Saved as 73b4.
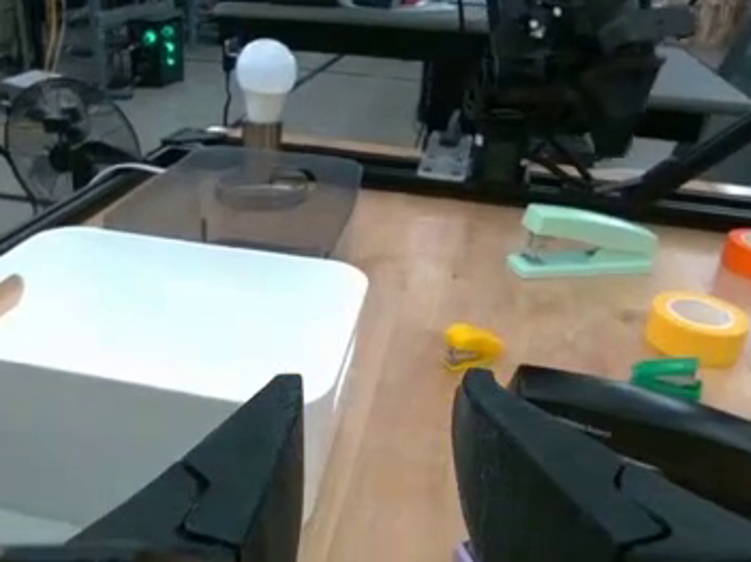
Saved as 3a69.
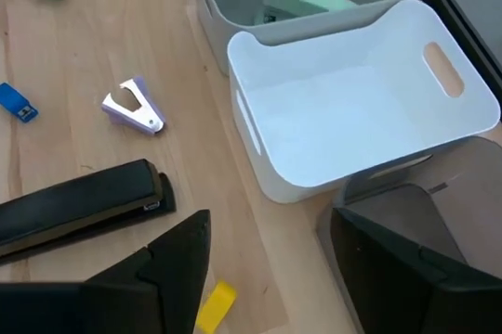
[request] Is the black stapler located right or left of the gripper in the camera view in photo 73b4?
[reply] right
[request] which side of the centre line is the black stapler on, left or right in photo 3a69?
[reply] left
